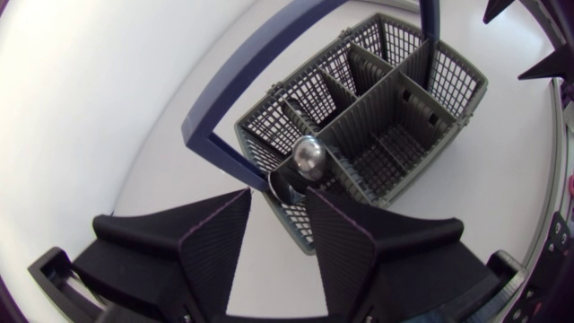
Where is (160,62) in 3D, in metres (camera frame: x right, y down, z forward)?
(-0.355, -0.252, 0.497)

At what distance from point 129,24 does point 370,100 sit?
0.609m

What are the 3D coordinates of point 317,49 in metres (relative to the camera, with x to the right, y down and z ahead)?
(0.076, -0.187, 0.358)

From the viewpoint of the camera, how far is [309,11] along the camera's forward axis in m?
0.078

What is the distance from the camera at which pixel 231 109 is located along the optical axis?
1.327ft

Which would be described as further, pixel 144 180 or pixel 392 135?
pixel 144 180

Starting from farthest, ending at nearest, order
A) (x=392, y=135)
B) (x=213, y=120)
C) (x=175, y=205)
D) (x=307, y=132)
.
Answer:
1. (x=175, y=205)
2. (x=392, y=135)
3. (x=307, y=132)
4. (x=213, y=120)

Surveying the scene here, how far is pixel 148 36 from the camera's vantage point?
0.431 metres

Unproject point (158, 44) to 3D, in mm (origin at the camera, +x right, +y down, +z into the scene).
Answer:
(-352, -299, 465)

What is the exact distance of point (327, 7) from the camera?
0.260 ft

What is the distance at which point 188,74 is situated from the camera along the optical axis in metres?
0.578

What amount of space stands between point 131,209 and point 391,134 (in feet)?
2.258

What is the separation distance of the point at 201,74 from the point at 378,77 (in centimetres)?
49.4

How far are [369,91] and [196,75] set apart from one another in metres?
0.526

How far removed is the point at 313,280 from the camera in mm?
220

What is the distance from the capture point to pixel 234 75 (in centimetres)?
9.6

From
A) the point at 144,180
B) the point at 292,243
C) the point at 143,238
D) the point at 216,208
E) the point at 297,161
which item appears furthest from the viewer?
the point at 144,180

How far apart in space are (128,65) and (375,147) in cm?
62.9

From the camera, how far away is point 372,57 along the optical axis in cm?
18.4

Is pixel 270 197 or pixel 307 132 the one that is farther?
pixel 307 132

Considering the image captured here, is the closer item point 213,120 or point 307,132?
point 213,120

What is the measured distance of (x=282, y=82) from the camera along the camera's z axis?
207mm

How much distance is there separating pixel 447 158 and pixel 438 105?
10.6 centimetres
